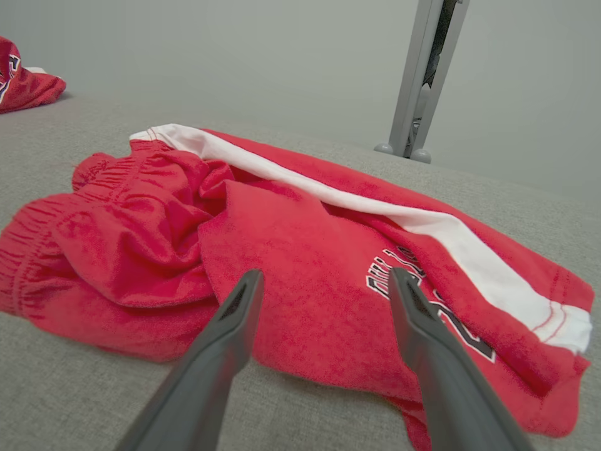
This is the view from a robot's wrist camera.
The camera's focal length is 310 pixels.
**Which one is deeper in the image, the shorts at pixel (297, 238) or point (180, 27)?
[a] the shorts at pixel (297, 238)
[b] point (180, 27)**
[b]

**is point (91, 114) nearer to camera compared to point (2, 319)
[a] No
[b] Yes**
[a]

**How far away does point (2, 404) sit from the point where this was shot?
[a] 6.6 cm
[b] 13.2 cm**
[b]

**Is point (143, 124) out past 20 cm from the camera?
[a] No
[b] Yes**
[b]

